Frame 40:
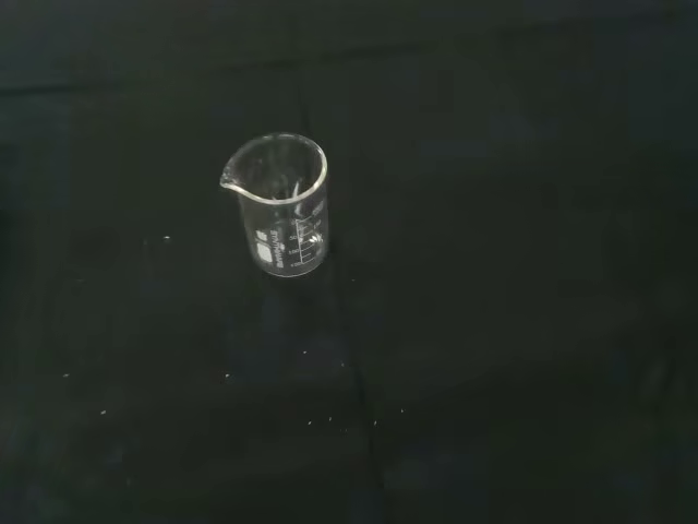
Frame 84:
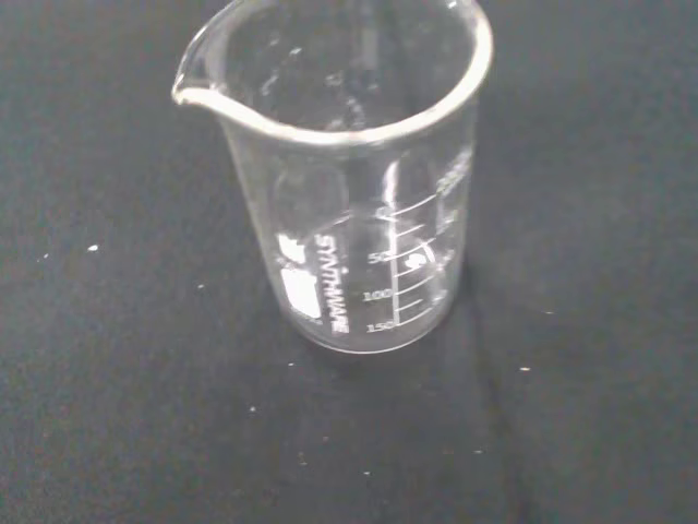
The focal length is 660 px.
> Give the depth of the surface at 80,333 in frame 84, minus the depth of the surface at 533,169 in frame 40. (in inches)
-14.4
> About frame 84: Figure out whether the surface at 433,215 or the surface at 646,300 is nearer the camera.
surface at 433,215
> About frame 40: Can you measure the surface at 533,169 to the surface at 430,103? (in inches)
4.8
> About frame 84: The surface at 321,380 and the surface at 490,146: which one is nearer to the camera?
surface at 321,380
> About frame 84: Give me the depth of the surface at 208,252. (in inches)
9.6
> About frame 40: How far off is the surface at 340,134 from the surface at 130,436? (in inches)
12.5
